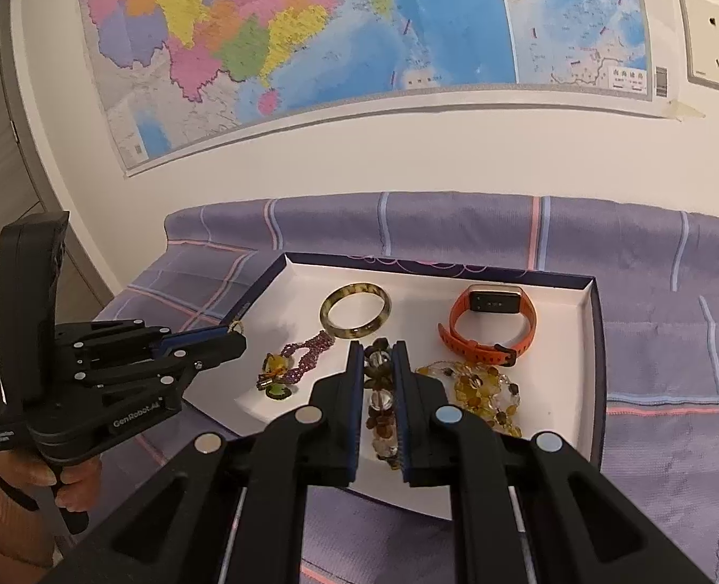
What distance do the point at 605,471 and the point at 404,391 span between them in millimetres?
159

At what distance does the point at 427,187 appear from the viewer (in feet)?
1.105

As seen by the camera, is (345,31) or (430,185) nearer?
(345,31)

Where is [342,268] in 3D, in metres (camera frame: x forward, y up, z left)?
(0.319, 0.023, 0.017)

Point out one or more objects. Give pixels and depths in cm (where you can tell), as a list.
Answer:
- mottled bangle [355,310]
- orange watch [493,323]: 24.0 cm
- white-lined box [589,347]: 18.8 cm

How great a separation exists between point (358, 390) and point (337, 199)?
0.327 m

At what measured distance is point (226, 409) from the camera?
0.243 m

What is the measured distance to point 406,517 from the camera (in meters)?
0.155

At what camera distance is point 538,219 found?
0.908ft

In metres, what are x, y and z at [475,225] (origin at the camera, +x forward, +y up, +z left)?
(0.313, 0.067, -0.118)

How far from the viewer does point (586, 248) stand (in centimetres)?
26.6

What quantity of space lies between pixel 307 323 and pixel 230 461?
0.751 feet

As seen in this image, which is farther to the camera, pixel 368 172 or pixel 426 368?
pixel 368 172

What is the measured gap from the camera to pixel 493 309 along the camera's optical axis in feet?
0.794

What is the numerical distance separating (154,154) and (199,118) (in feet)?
0.623

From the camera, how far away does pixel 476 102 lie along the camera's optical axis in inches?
9.86

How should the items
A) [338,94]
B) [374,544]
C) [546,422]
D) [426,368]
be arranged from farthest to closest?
[338,94]
[426,368]
[546,422]
[374,544]

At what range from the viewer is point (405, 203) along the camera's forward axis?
0.343 meters
